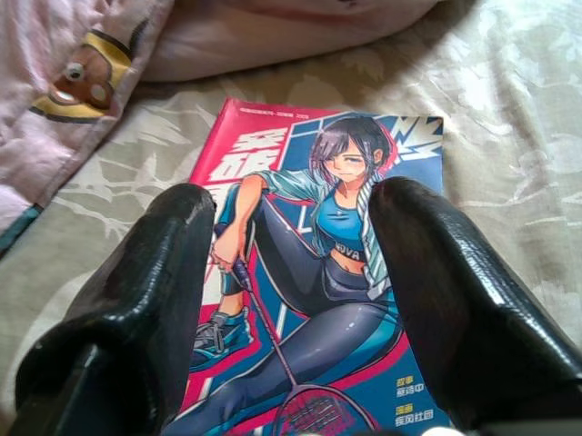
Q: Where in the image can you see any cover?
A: x=317, y=273
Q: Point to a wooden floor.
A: No wooden floor in view, so I can't say.
